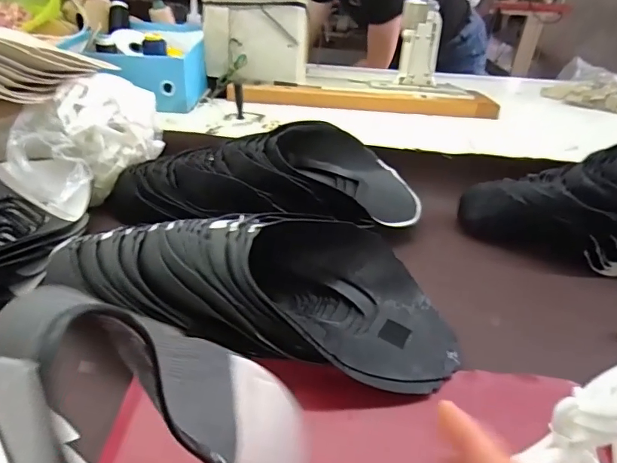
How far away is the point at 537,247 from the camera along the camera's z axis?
647 mm

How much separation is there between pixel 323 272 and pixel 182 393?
344 millimetres

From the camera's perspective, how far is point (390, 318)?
1.595 feet

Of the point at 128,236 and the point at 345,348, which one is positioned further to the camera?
the point at 128,236

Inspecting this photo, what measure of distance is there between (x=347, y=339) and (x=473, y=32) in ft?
4.580

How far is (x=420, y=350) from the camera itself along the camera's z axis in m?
0.457

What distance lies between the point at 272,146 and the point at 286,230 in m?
0.133

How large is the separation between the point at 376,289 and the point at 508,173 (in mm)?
335

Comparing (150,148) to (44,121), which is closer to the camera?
(44,121)

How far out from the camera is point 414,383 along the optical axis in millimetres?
419

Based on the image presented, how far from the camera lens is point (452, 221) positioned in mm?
718

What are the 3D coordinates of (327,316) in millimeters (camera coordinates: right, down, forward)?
(20, 91, 494)

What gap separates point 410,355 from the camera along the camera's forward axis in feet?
1.473

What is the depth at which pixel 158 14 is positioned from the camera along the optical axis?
1092mm

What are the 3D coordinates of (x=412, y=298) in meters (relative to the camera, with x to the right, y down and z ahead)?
(0.115, 0.074, 0.511)

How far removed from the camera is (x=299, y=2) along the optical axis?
882 millimetres

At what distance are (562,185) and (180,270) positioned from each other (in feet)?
1.772

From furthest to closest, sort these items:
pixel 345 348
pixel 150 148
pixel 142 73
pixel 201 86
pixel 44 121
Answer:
pixel 201 86, pixel 142 73, pixel 150 148, pixel 44 121, pixel 345 348

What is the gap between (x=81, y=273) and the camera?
465 mm

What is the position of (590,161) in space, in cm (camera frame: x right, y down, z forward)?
(41.0, -10.1, 66.8)

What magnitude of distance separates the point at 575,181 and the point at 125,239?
1.974ft

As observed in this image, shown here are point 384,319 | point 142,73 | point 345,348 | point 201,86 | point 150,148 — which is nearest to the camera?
point 345,348

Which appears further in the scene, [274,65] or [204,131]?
[274,65]
